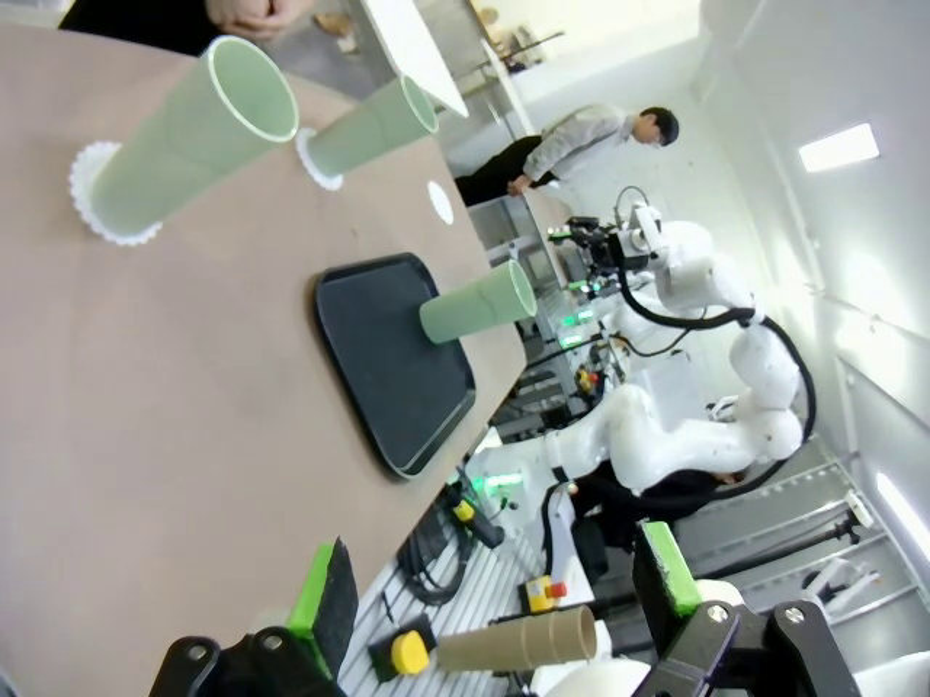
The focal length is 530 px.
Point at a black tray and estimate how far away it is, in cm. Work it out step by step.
Position in the image: (381, 363)
Edges: (358, 265), (437, 449)
Apparent span = √((437 - 358)² + (449 - 265)²) = 200 px
True span ≈ 26.1 cm
Depth = focal length · true span / apparent span = 530 · 26.1 / 200 = 69.2 cm
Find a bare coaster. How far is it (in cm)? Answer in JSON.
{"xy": [441, 202], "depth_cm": 108.1}
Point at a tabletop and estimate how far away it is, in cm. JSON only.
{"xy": [175, 421], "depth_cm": 35.3}
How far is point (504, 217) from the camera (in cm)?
476.4
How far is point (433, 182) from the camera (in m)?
1.077
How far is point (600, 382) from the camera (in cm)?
271.2
